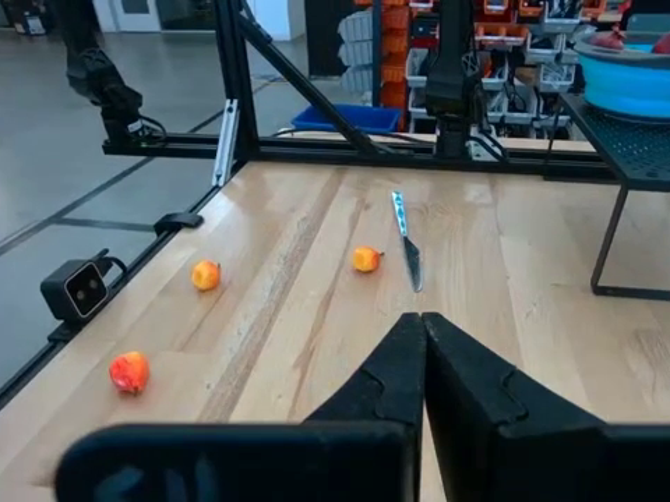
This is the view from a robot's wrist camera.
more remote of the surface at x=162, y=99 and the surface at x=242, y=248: surface at x=162, y=99
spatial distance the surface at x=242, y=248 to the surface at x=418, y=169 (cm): 34.4
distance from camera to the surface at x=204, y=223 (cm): 62.9
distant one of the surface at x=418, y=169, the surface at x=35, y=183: surface at x=35, y=183
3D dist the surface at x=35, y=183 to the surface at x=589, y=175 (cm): 311.3
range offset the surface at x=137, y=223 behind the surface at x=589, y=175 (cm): 168.0
